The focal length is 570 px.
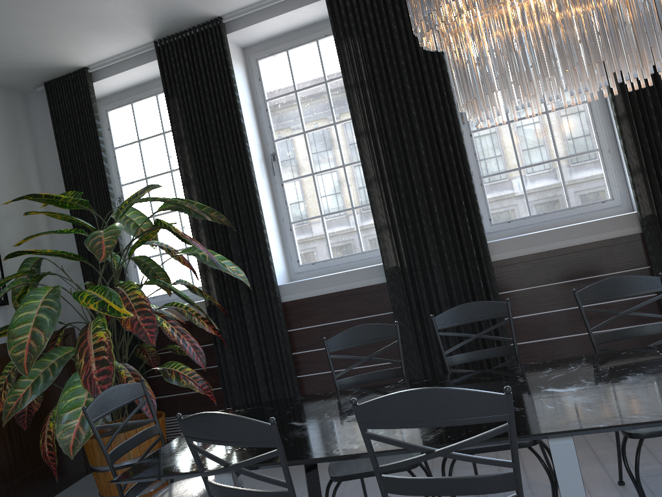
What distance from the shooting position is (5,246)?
4471mm

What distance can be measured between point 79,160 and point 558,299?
3896mm

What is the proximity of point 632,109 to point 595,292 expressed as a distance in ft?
4.71

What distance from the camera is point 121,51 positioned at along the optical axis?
15.1 ft

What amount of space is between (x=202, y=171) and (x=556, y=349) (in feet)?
9.38

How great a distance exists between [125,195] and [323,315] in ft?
7.39

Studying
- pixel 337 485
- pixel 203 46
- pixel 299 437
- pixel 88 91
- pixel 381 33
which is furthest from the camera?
pixel 88 91

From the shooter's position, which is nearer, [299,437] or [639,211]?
[299,437]

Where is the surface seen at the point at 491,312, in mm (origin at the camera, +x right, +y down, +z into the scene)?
(812, 438, 2896)

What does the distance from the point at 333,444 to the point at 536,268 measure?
2.31 metres

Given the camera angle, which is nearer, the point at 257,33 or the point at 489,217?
the point at 489,217

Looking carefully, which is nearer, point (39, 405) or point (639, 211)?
point (639, 211)

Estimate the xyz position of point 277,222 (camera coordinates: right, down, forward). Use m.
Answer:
(-0.44, -0.03, 4.69)

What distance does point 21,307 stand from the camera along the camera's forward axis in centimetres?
337

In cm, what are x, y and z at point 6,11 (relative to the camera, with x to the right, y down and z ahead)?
(-209, -137, 369)

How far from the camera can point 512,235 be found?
13.6 feet

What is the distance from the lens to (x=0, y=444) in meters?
3.99

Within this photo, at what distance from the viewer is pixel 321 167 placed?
4.60m

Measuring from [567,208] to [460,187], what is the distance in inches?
32.3

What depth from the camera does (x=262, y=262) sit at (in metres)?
4.29

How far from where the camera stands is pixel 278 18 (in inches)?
172

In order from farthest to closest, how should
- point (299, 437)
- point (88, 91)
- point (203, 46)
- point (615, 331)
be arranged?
point (88, 91) → point (203, 46) → point (615, 331) → point (299, 437)

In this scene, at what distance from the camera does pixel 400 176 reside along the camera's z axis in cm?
396
